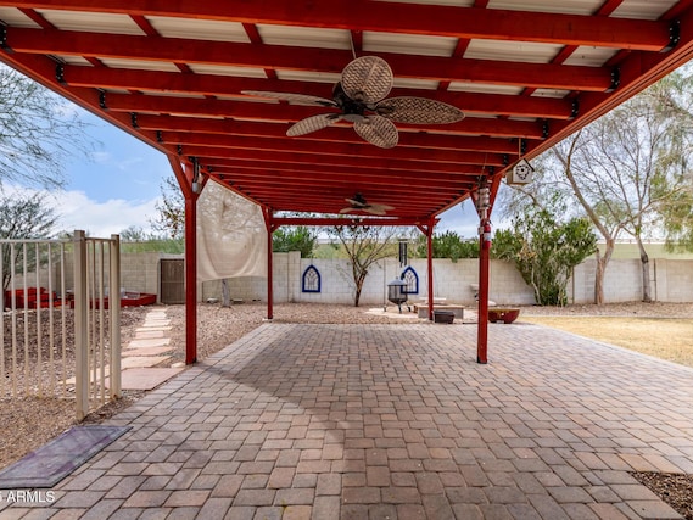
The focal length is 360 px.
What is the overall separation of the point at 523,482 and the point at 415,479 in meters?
0.61

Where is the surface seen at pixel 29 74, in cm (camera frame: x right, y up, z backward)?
(-222, 130, -262)

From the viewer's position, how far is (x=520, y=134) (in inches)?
133

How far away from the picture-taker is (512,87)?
275 centimetres

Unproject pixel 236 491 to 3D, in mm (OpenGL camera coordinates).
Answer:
(-590, -1251, -1976)

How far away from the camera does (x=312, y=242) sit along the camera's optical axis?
42.1 ft

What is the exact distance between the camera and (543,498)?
1887 millimetres

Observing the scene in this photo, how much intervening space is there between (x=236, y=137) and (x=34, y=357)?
3.86 meters

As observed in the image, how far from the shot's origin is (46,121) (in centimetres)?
523

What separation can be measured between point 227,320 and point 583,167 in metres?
11.1

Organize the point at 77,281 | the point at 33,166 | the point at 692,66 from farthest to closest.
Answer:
the point at 692,66, the point at 33,166, the point at 77,281

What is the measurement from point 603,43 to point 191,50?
2.51 m

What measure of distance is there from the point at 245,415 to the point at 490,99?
3271mm

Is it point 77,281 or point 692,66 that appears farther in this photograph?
point 692,66

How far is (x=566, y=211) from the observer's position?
1092cm

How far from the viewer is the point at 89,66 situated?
9.10ft

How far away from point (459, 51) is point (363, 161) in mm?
2296

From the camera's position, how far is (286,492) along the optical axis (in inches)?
77.0

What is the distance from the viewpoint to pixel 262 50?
7.94 ft

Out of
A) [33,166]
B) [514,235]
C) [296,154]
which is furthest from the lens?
[514,235]

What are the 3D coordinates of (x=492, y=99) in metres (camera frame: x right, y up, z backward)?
(1.20, 1.32, -2.93)

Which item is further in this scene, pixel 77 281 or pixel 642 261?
pixel 642 261

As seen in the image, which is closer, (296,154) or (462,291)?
(296,154)
